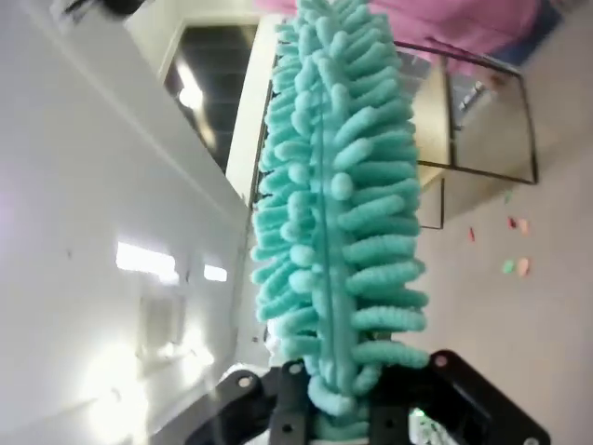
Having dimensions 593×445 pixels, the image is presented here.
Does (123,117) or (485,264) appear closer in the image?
(485,264)

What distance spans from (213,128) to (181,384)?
170.33 inches

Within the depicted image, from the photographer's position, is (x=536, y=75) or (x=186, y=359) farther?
(x=186, y=359)

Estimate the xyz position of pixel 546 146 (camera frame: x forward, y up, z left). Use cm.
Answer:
(39.0, 11.3, -36.4)

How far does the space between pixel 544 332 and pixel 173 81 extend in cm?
667.5

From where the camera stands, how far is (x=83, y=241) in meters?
1.84

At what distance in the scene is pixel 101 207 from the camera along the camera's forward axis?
201.9 cm

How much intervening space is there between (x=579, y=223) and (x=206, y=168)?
3690 millimetres

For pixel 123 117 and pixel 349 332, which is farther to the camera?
pixel 123 117

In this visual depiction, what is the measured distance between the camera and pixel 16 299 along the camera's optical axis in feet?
4.23

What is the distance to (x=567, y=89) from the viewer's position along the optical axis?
332mm

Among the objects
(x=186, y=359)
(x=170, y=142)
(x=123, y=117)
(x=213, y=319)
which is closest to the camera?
(x=123, y=117)

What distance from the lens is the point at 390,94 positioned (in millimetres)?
118

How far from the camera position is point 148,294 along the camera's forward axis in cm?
269.3

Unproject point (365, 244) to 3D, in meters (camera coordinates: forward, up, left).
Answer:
(0.104, -0.007, -0.021)

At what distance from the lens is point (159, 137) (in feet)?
8.57

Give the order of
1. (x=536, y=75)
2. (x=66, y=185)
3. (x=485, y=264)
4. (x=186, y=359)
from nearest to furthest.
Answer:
(x=536, y=75)
(x=485, y=264)
(x=66, y=185)
(x=186, y=359)

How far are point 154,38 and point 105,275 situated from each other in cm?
496.5

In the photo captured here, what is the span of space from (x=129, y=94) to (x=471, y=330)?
7.852 feet

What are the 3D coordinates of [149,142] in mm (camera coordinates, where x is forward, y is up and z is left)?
(2501, 644, 1174)

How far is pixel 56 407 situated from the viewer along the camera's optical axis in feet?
4.89

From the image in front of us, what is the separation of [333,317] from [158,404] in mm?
3494

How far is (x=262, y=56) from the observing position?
5.85 metres
